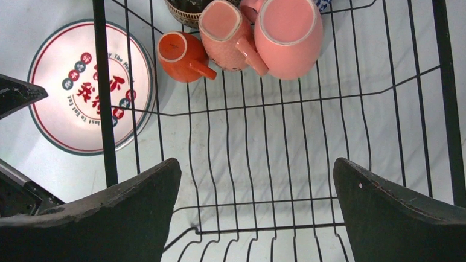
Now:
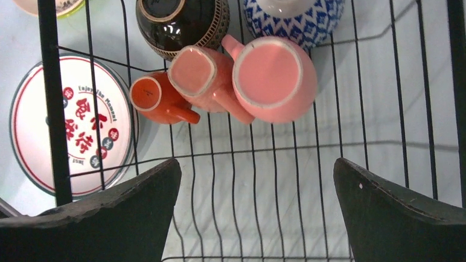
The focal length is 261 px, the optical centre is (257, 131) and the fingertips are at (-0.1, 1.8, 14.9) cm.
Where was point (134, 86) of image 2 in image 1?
[162, 40]
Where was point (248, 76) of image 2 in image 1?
[271, 20]
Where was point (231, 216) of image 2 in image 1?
[243, 168]
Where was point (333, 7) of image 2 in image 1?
out of view
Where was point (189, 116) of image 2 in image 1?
[209, 71]
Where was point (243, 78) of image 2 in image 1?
[267, 21]
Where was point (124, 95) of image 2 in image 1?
[144, 56]
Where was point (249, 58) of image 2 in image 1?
[272, 5]
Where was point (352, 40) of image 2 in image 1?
[348, 9]
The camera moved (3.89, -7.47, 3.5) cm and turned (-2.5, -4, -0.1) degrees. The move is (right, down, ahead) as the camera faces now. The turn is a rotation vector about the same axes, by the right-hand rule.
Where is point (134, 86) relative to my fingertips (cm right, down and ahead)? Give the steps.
In image 1: (162, 40)
Lens distortion: small
Corrected for the turn = (162, 40) rotated by (2.5, 4, 0.1) degrees = (181, 29)
Parallax in y = 29 - 86 = -57 px
Pixels from centre = 29 - 131 = -102 px
Depth = (focal length × move down - pixels from centre × move ahead) / parallax = (261 × (-7.47) - (-102) × 3.5) / (-57) = (-1949.67 - (-357)) / (-57) = -1592.67 / (-57) = 27.9 cm
Right of the camera = (x - centre x) × depth / focal length = (134 - 257) × 27.9 / 261 = -13.1 cm
Down from the camera = (y - centre y) × depth / focal length = (86 - 131) × 27.9 / 261 = -4.8 cm
Offset = (right, down, depth) - fingertips = (-13.1, -4.8, 27.9) - (-0.1, 1.8, 14.9) = (-13.0, -6.6, 13.0) cm
Between the fingers? no
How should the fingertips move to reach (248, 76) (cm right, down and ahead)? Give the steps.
In image 1: (271, 20)
Lens distortion: small
Corrected for the turn = (271, 20) rotated by (2.5, 4, 0.1) degrees = (290, 6)
Parallax in y = 6 - 76 = -70 px
Pixels from centre = 6 - 131 = -125 px
Depth = (focal length × move down - pixels from centre × move ahead) / parallax = (261 × (-7.47) - (-125) × 3.5) / (-70) = (-1949.67 - (-437.5)) / (-70) = -1512.17 / (-70) = 21.6 cm
Right of the camera = (x - centre x) × depth / focal length = (248 - 257) × 21.6 / 261 = -0.7 cm
Down from the camera = (y - centre y) × depth / focal length = (76 - 131) × 21.6 / 261 = -4.6 cm
Offset = (right, down, depth) - fingertips = (-0.7, -4.6, 21.6) - (-0.1, 1.8, 14.9) = (-0.6, -6.4, 6.7) cm
Between the fingers? no
